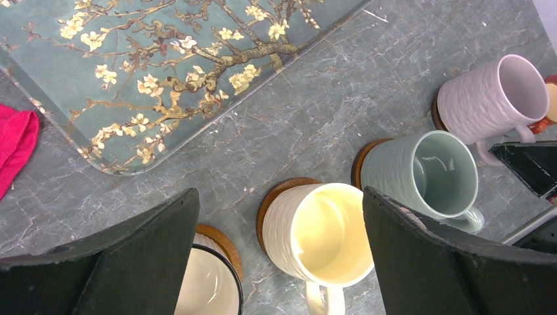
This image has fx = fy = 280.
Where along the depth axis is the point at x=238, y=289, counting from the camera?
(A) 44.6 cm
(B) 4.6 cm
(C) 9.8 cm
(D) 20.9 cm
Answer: D
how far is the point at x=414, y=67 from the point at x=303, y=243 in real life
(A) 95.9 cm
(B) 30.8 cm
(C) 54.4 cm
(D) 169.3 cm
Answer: B
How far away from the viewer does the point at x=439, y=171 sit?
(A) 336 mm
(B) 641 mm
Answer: A
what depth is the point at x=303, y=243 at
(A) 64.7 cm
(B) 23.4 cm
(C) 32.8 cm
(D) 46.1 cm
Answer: C
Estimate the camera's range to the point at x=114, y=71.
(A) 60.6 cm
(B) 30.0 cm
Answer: B
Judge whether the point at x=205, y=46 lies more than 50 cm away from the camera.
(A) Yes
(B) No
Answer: B
